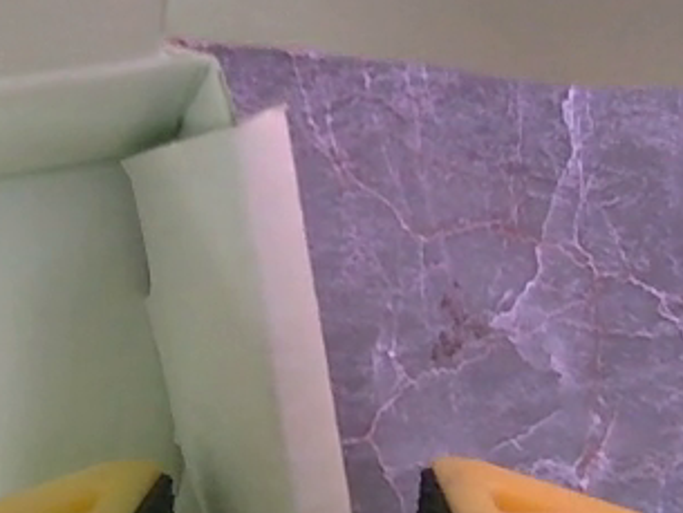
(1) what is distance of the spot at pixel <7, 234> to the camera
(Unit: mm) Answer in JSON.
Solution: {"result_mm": 101}
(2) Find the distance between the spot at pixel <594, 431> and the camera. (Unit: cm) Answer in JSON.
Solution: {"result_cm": 12.6}
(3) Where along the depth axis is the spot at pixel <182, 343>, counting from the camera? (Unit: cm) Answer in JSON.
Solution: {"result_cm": 9.8}
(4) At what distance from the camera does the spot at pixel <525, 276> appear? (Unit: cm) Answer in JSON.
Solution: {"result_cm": 12.1}
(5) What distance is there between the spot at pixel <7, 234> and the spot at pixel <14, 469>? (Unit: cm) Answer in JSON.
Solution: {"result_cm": 2.7}
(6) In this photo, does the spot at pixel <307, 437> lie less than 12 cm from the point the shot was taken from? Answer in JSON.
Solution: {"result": true}
